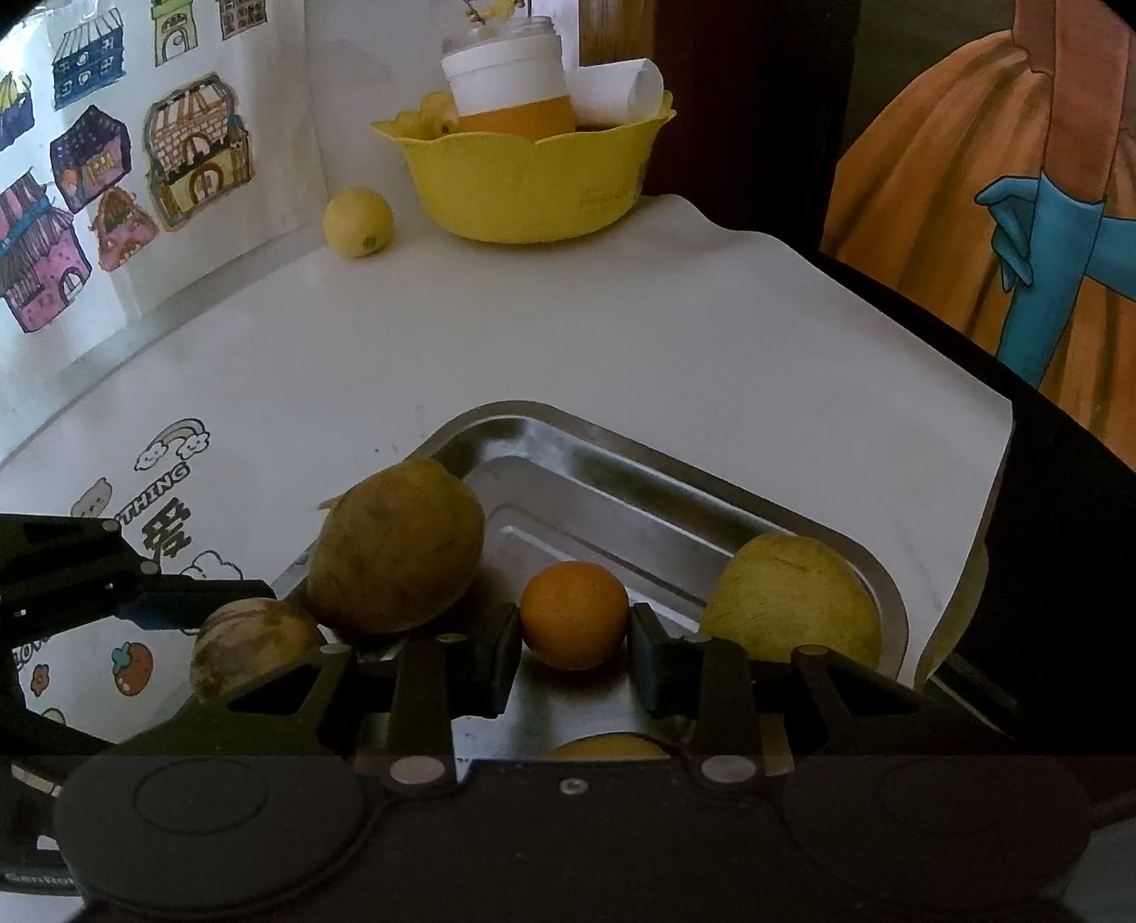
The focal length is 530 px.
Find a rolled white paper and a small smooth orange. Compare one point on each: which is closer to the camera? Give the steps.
Rolled white paper: at (625, 89), depth ≈ 28.9 cm
Small smooth orange: at (576, 615), depth ≈ 13.8 cm
Compare the depths: 13.8 < 28.9
Closer to the camera: small smooth orange
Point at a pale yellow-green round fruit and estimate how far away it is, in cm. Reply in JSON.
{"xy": [792, 604], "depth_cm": 12.0}
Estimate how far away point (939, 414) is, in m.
0.25
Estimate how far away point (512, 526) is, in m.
0.21
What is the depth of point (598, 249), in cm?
35.2
